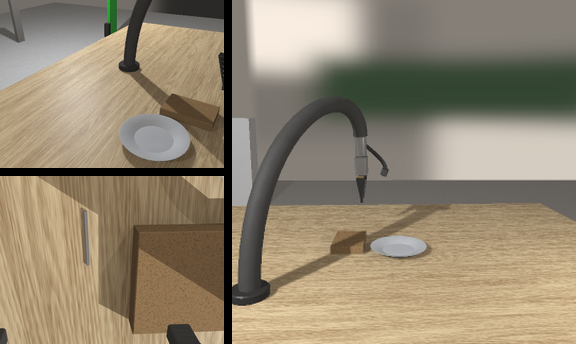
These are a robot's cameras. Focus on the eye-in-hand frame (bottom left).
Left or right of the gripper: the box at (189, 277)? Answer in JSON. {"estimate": "right"}
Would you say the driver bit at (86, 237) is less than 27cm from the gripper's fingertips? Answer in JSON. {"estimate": true}
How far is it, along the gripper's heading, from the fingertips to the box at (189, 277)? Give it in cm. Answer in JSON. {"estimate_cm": 10.0}
